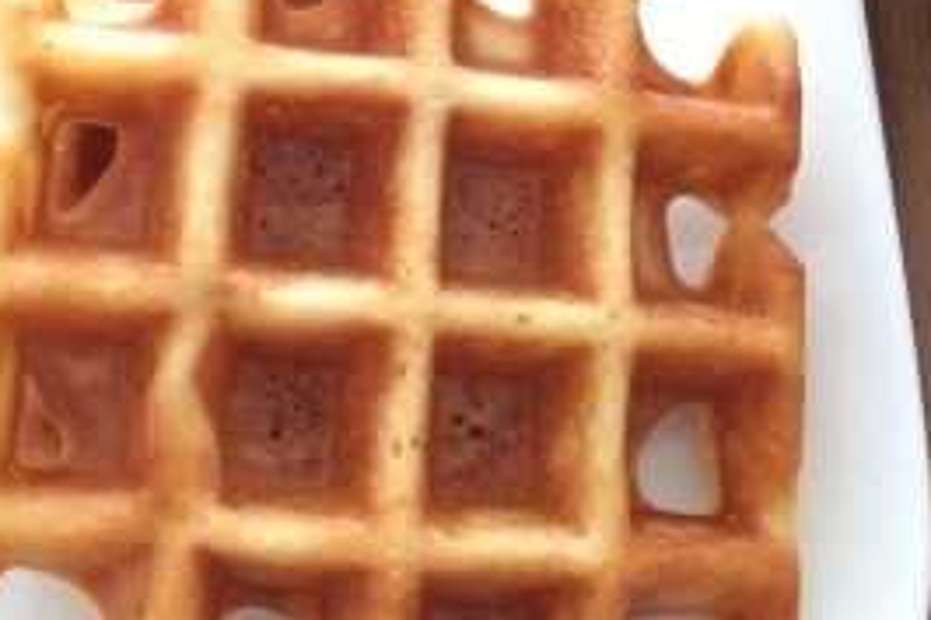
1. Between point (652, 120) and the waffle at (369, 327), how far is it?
4.3 cm
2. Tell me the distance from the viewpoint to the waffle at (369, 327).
29.6 cm
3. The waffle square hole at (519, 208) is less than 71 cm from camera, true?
Yes
